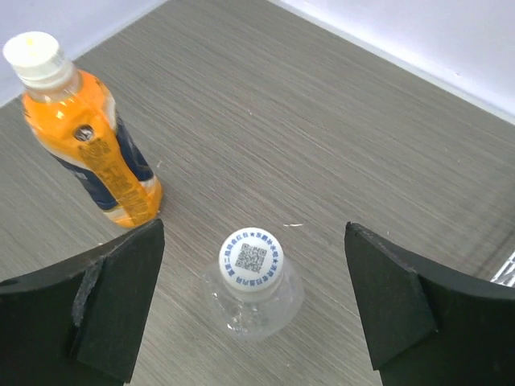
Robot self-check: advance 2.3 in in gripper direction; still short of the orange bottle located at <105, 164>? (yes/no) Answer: Yes.
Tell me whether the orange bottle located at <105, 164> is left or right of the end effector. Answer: Left.
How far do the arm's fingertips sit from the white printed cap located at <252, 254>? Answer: 1.5 cm.
